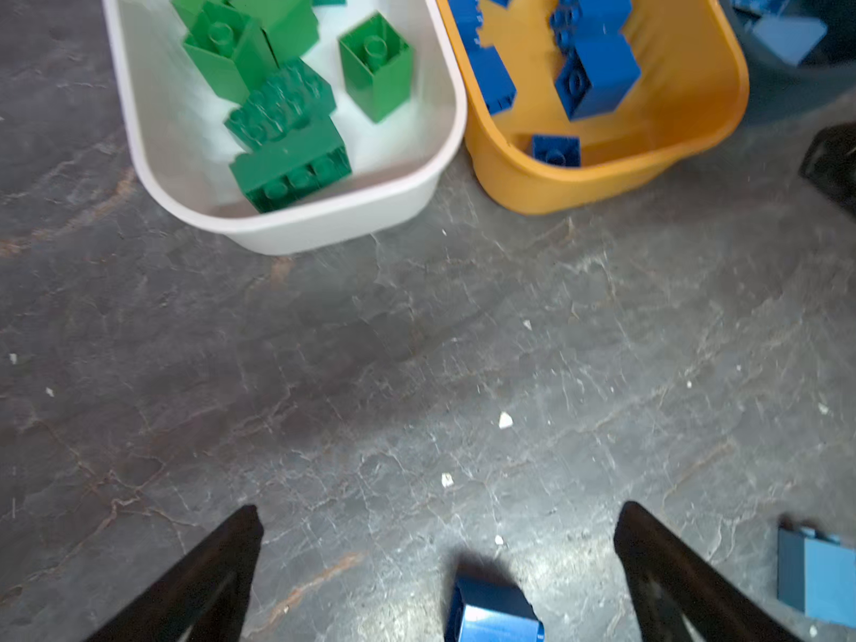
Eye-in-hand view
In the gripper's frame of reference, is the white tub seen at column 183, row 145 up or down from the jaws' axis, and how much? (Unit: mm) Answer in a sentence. The up/down move of the end effector in its own frame that lines it up with the white tub seen at column 183, row 145 is 78 mm up.
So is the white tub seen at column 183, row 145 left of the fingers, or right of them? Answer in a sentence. To reach the white tub seen at column 183, row 145, the hand has to go left.
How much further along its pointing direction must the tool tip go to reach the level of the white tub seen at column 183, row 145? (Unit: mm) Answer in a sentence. Along where the gripper points, the separation between its tips and the white tub seen at column 183, row 145 is 162 mm.
